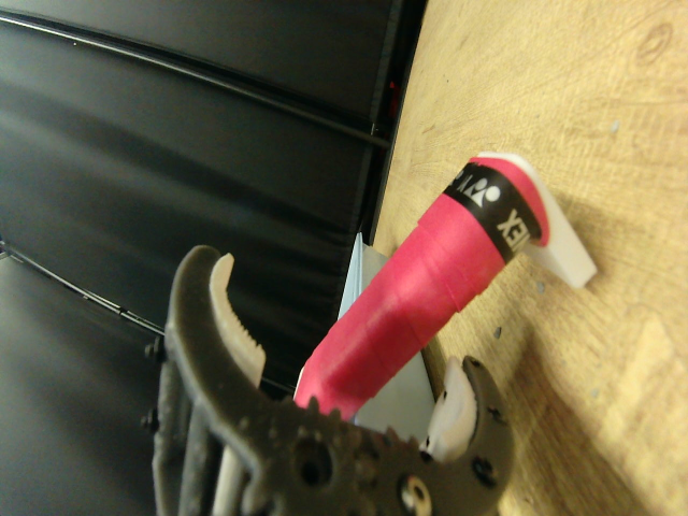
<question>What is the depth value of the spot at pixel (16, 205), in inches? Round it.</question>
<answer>approx. 26 inches</answer>
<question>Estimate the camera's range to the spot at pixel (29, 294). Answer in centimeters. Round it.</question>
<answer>approx. 69 centimeters</answer>
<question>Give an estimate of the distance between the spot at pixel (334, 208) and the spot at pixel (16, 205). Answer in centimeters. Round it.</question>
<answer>approx. 69 centimeters</answer>
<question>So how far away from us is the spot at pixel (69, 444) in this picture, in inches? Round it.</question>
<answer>approx. 23 inches</answer>
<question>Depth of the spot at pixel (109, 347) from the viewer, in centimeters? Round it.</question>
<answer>approx. 64 centimeters</answer>
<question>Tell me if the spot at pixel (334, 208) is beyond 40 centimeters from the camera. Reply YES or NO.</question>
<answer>YES</answer>
